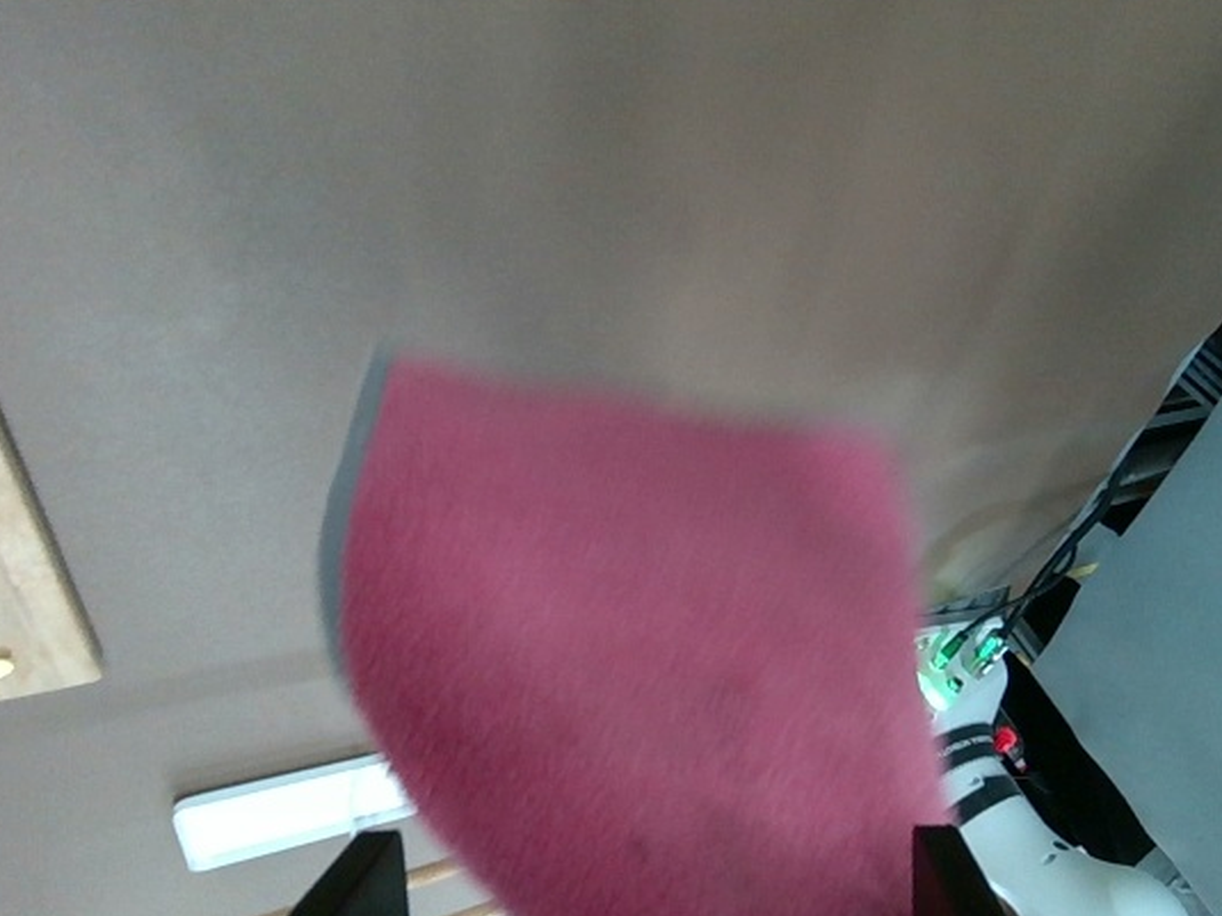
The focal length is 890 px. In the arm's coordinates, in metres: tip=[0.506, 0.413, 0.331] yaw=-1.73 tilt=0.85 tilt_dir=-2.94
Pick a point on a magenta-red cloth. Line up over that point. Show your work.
Magenta-red cloth: pixel (626, 622)
Spot straight below the gripper: (662, 839)
Offset right in the picture ≈ 0.008 m (as if seen from straight overhead; perspective puts the point's pixel left of the landing spot)
Offset up in the picture ≈ 0.013 m
Picture right, in the arm's axes = (cos(yaw), sin(yaw)) = (cos(-1.73), sin(-1.73)) = (-0.159, -0.987)
Picture up, in the arm's axes = (-sin(yaw), cos(yaw)) = (0.987, -0.159)
Move = offset right * picture right + offset up * picture up = 0.008 * (-0.159, -0.987) + 0.013 * (0.987, -0.159) = (0.012, -0.010) m
Goal = tip + move = (0.506, 0.413) + (0.012, -0.010) = (0.518, 0.403) m
Distance to move = sqrt(0.012^2 + (-0.010)^2) = 0.016 m
Lined up before the move (within 0.02 m)? 0.016 < 0.02, so yes
